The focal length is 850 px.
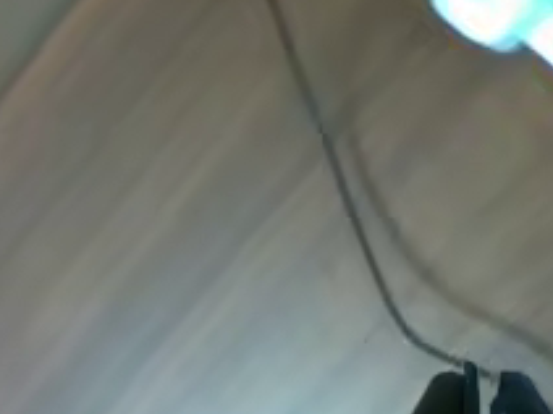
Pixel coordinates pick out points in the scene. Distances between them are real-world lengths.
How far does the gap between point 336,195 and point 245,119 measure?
0.275 feet

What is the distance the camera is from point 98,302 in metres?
0.617

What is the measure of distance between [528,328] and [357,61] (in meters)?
0.186

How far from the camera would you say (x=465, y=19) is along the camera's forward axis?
1.354 ft

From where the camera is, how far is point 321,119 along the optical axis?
523 millimetres

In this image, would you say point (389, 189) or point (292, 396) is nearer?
point (389, 189)

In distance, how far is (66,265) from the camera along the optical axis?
63.6cm

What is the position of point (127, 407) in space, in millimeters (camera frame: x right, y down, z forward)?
(-90, 126, 600)

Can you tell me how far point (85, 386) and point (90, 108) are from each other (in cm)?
18.5

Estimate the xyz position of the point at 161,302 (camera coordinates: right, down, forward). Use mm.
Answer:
(-69, 59, 587)

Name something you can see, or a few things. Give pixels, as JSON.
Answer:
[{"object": "cable", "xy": [357, 231]}]

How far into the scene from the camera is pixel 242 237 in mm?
553

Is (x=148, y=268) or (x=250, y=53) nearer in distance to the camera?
(x=250, y=53)

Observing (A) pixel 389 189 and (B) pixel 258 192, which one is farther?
(B) pixel 258 192

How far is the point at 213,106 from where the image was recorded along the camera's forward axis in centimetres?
57.1

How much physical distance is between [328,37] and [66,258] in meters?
0.244

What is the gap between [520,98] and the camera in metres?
0.449

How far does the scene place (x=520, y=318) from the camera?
0.447 meters
